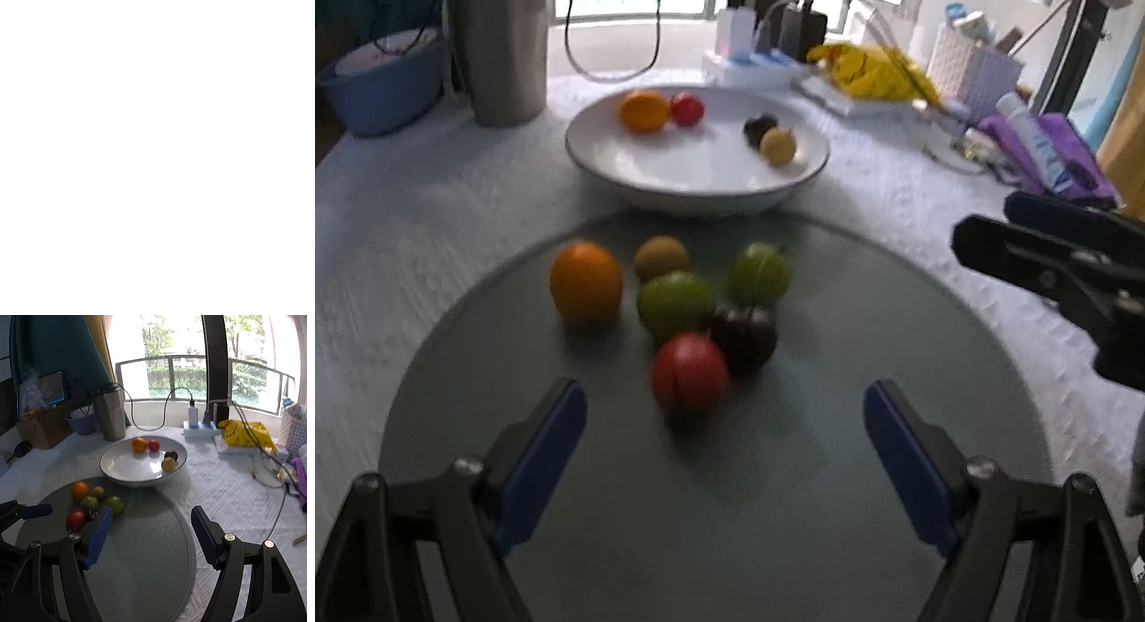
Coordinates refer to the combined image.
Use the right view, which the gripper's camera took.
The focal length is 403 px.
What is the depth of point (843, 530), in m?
0.12
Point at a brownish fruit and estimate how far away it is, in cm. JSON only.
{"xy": [660, 258], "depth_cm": 18.0}
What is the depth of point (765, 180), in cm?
26.0
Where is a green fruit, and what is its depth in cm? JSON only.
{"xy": [673, 305], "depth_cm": 15.8}
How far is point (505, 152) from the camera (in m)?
0.27
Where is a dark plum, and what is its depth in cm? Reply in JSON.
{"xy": [745, 338], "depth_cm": 15.3}
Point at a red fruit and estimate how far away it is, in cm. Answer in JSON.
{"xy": [688, 371], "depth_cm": 13.3}
